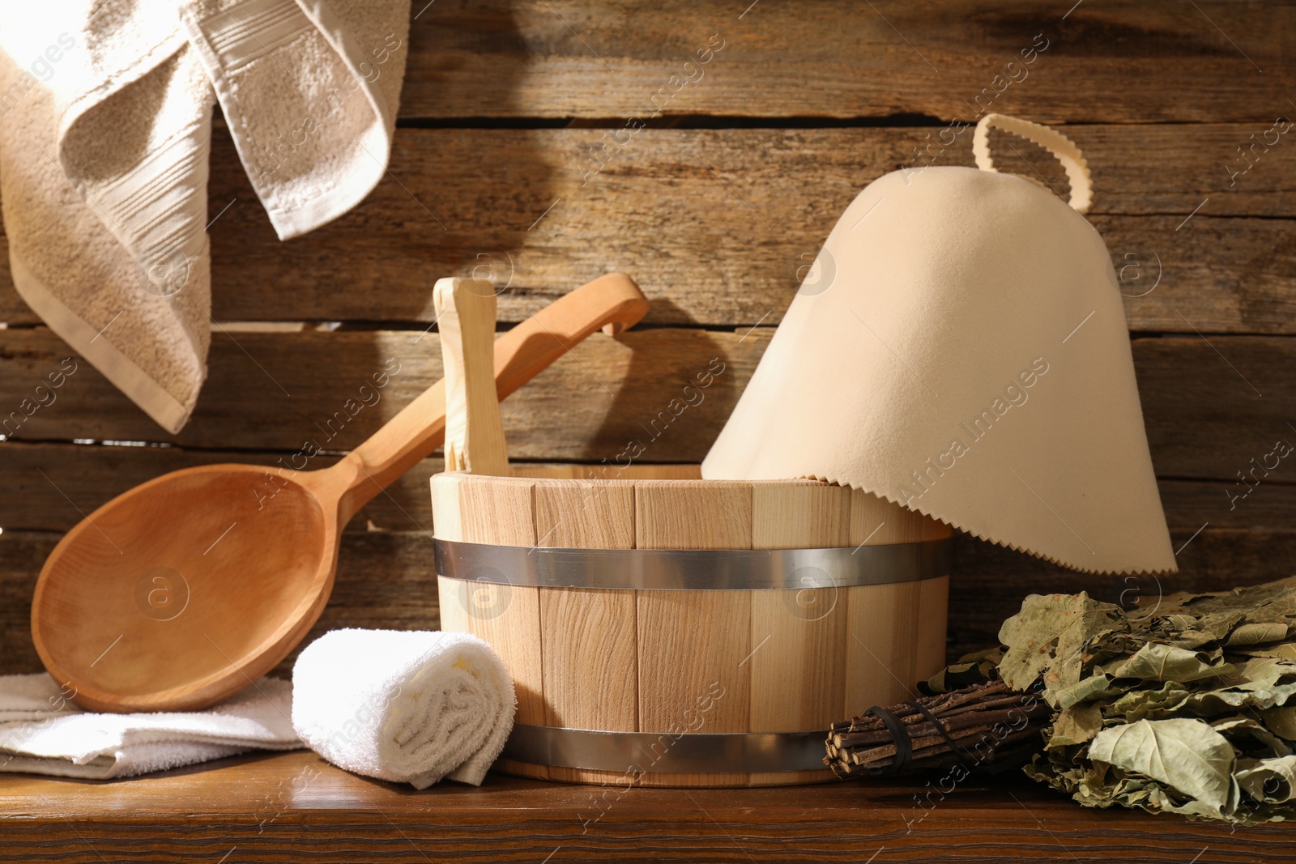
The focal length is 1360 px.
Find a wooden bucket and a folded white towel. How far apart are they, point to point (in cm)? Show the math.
Wooden bucket: pixel (688, 617), depth ≈ 67.3 cm
Folded white towel: pixel (405, 705), depth ≈ 67.8 cm
Offset in the image plane ≈ 14.8 cm
Depth offset = 67.8 - 67.3 = 0.5 cm
Straight-line distance = sqrt(offset in the image plane^2 + depth offset^2) = sqrt(14.8^2 + 0.5^2) = 14.8 cm
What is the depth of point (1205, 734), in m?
0.623
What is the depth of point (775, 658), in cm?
68.3
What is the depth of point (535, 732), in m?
0.706
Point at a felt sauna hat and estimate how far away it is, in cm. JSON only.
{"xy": [963, 367], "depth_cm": 70.7}
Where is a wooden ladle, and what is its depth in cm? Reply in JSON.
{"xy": [249, 548], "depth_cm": 86.0}
